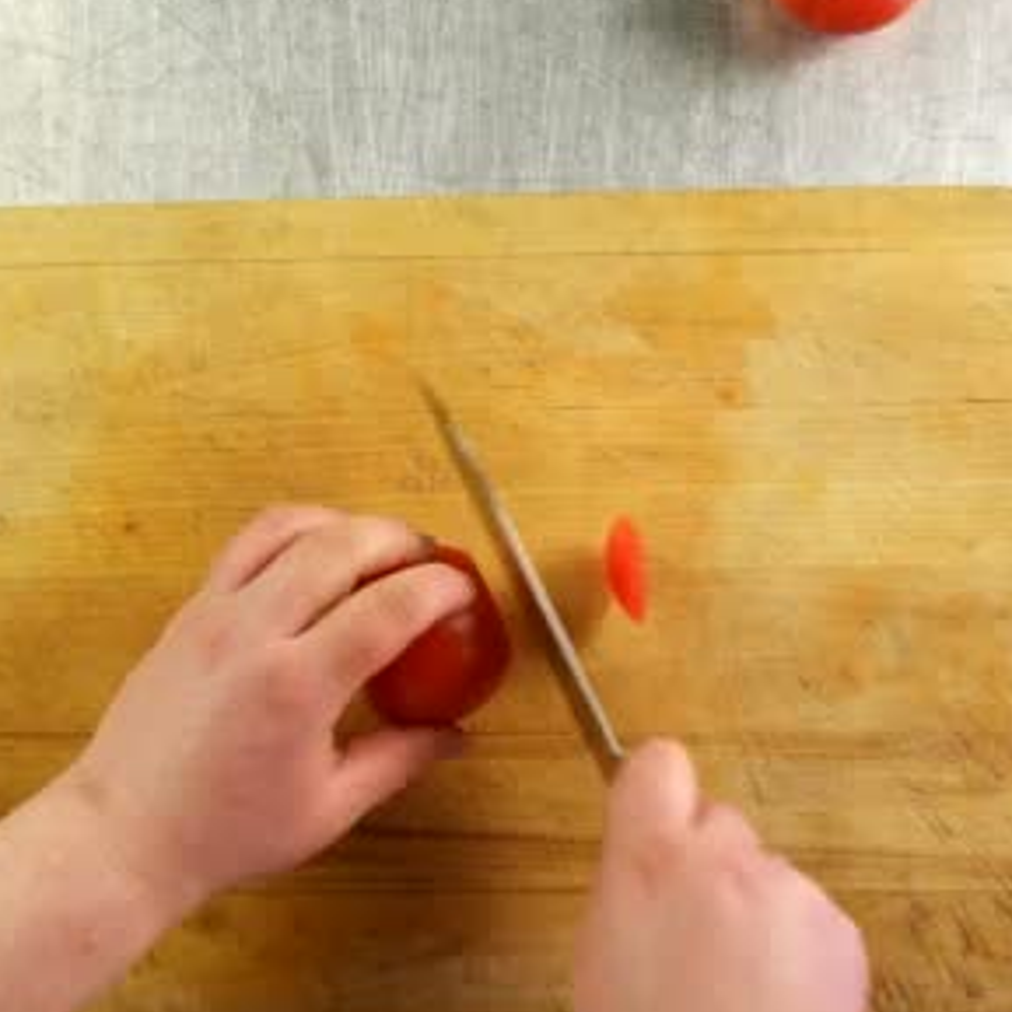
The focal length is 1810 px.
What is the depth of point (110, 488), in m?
0.643
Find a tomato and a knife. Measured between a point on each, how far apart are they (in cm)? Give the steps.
Tomato: pixel (446, 660), depth ≈ 57.8 cm
Knife: pixel (534, 590), depth ≈ 60.5 cm
Offset in the image plane ≈ 3.7 cm
Depth offset = 60.5 - 57.8 = 2.7 cm
Straight-line distance = sqrt(offset in the image plane^2 + depth offset^2) = sqrt(3.7^2 + 2.7^2) = 4.6 cm
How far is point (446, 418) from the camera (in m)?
0.628
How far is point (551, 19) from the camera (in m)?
0.704
